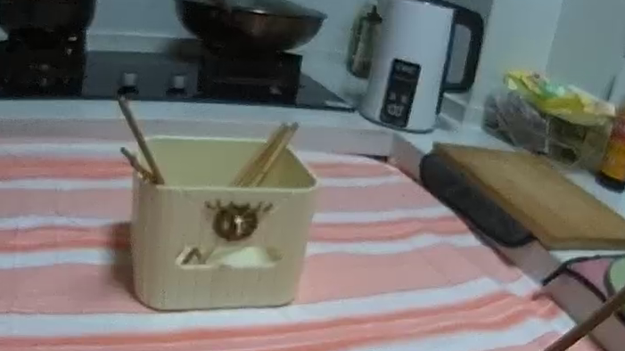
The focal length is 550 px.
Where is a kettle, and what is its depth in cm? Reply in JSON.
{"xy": [429, 40], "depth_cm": 88.5}
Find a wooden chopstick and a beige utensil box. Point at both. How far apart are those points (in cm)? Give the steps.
Wooden chopstick: at (157, 176), depth ~ 44.3 cm
Beige utensil box: at (206, 240), depth ~ 47.5 cm
Gap in the image plane ~ 6.5 cm
Depth gap = 47.5 - 44.3 = 3.2 cm
Distance = sqrt(gap in the image plane**2 + depth gap**2) = sqrt(6.5**2 + 3.2**2) = 7.2 cm
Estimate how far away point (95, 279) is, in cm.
52.0
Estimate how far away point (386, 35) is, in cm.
91.3
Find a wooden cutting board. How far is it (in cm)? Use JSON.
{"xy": [543, 200], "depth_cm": 69.7}
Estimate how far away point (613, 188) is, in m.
0.891
